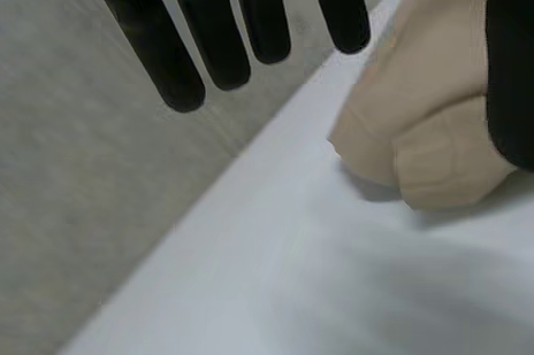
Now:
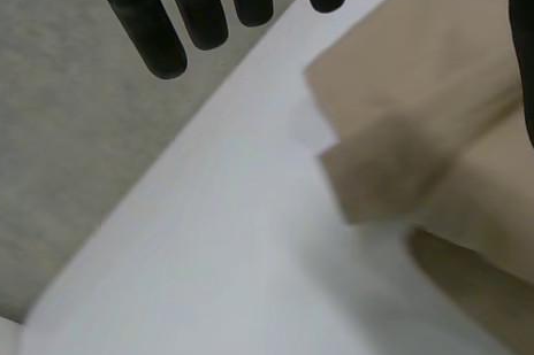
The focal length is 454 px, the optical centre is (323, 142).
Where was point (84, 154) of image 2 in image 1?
[5, 308]
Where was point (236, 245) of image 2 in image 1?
out of view
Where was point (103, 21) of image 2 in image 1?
[48, 146]
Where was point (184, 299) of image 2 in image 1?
out of view
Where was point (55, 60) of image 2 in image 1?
out of view
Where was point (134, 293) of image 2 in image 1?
out of view
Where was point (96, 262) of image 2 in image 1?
out of view
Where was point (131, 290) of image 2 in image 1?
out of view
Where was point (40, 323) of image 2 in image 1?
out of view
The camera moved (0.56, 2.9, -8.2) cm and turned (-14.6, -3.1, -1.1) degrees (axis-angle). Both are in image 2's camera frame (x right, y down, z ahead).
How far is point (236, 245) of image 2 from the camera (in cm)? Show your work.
In image 1: out of view, so can't triangulate
Depth ≈ 37.1 cm
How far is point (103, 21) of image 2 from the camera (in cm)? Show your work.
In image 1: (48, 146)
Lens distortion: small
Corrected for the turn = (48, 146) rotated by (14.6, 3.1, 1.1) degrees = (74, 25)
Disparity in x = 74 − 103 = -29 px
Pixels from centre = 74 − 323 = -249 px
Depth = (focal length × move right − pixels from centre × move ahead) / disparity = (454 × 0.56 − (-249) × (-8.2)) / (-29) = (254.24 − 2041.8) / (-29) = -1787.56 / (-29) = 61.6 cm
